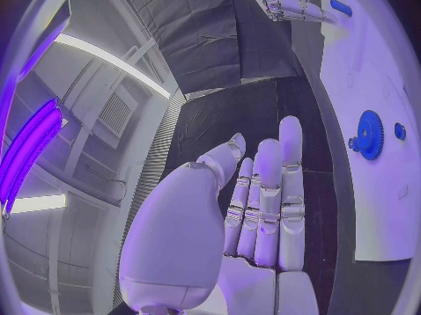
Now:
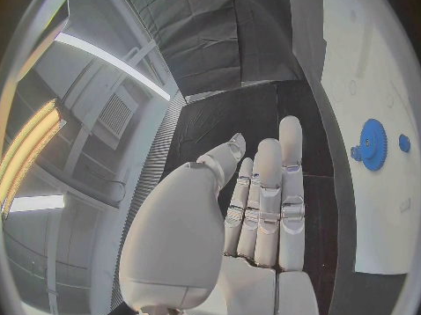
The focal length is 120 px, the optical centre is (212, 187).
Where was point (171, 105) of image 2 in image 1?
[170, 103]
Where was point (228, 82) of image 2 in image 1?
[228, 79]
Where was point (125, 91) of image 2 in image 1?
[125, 89]
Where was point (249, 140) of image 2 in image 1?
[249, 139]
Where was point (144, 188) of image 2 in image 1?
[145, 187]
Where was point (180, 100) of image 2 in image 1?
[179, 98]
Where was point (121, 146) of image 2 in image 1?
[122, 145]
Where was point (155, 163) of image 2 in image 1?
[155, 161]
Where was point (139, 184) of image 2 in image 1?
[140, 182]
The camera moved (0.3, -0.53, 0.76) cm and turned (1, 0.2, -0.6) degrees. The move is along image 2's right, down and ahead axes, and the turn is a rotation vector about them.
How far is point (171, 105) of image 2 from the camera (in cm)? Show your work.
In image 1: (170, 103)
Lens distortion: too large to triangulate
Depth by eye ~ 155.9 cm
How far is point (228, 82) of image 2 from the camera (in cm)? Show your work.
In image 1: (228, 79)
Lens distortion: too large to triangulate
Depth by eye ~ 104.5 cm
